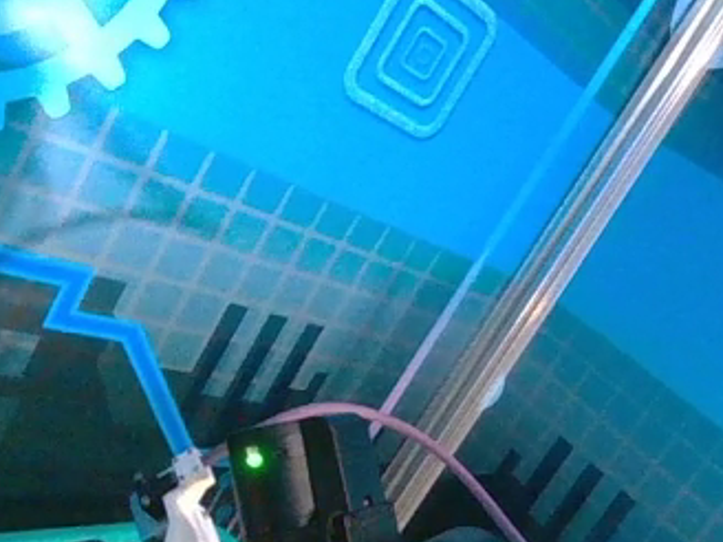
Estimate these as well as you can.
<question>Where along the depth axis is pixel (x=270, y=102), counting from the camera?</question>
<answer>~24.4 inches</answer>
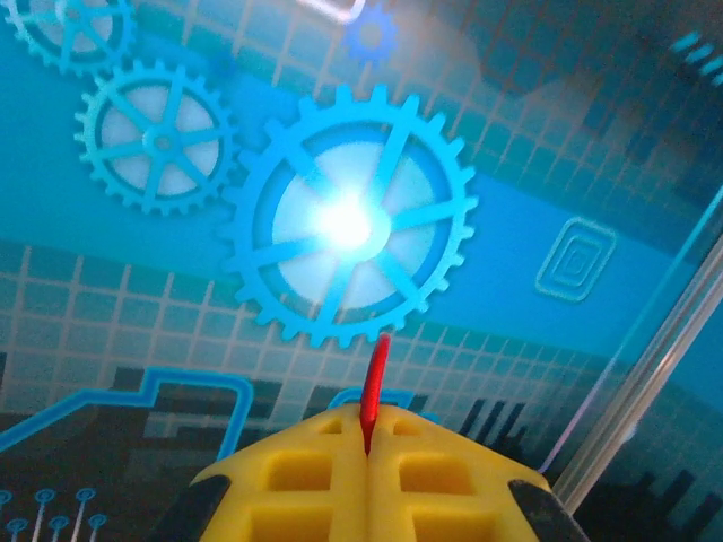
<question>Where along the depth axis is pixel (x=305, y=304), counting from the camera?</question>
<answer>~18.9 inches</answer>
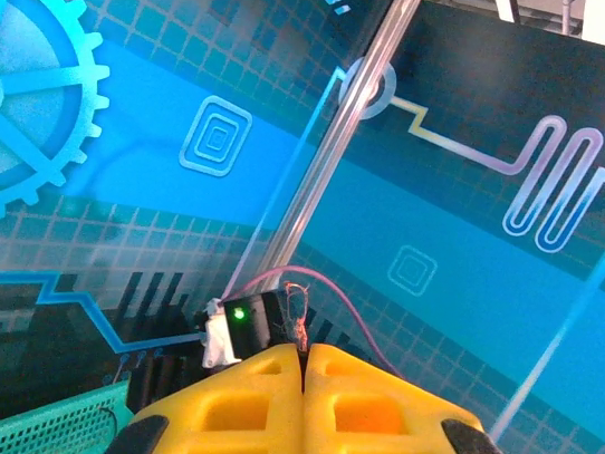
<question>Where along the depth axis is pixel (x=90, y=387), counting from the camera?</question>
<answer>~28.2 inches</answer>
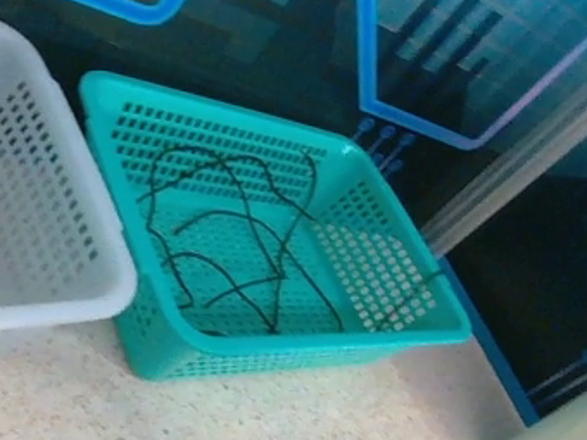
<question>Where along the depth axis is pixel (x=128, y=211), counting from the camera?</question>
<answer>~17.6 inches</answer>
